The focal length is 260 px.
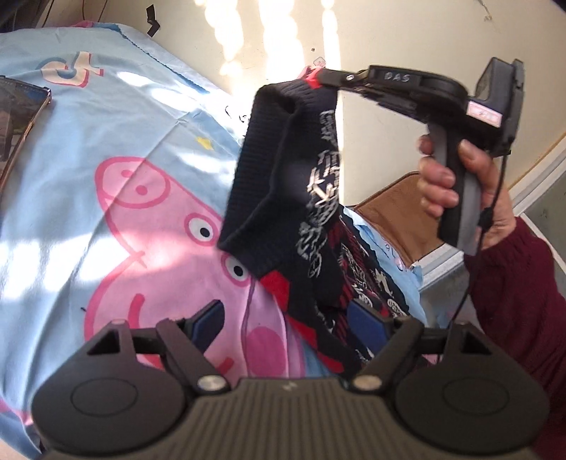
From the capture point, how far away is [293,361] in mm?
199

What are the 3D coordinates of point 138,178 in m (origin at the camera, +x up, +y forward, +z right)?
(0.052, 0.184, -0.122)

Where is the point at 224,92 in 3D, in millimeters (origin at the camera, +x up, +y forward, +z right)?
(315, 479, -136)

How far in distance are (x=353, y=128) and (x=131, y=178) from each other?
531mm

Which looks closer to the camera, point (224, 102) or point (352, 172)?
point (224, 102)

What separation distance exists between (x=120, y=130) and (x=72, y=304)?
0.561 feet

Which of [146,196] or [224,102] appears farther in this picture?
[224,102]

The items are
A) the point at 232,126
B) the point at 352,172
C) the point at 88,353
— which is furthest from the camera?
the point at 352,172

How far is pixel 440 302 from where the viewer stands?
803 mm

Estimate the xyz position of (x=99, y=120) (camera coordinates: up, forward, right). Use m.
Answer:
(0.111, 0.174, -0.173)

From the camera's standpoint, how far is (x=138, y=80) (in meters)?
0.261

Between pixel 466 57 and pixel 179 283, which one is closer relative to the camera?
pixel 179 283

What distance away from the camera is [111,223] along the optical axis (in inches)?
5.68

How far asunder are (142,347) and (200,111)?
1.141 ft

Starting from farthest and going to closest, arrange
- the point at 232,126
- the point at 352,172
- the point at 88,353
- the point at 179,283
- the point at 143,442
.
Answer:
1. the point at 352,172
2. the point at 232,126
3. the point at 179,283
4. the point at 88,353
5. the point at 143,442

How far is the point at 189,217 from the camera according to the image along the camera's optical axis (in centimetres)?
20.8

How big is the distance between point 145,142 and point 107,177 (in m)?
0.072

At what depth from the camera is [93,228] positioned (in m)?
0.130

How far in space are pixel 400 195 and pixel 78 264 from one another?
728 mm

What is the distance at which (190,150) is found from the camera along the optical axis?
0.878 ft

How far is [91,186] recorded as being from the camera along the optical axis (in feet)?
0.466

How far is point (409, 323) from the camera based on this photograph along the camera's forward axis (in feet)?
0.293

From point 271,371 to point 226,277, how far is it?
81mm
